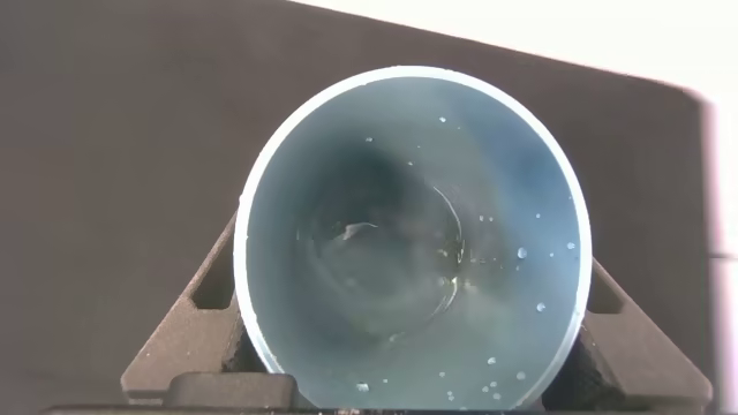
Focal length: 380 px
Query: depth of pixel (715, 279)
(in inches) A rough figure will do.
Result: Maybe 14 inches.
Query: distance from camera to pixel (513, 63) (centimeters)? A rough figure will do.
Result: Its depth is about 40 centimeters.
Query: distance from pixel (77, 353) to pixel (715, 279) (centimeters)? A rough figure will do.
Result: Just about 58 centimeters.
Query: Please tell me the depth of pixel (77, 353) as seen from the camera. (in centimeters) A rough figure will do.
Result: Approximately 29 centimeters.
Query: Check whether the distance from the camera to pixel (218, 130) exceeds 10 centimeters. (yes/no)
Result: Yes.
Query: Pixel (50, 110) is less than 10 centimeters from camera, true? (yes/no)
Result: No.
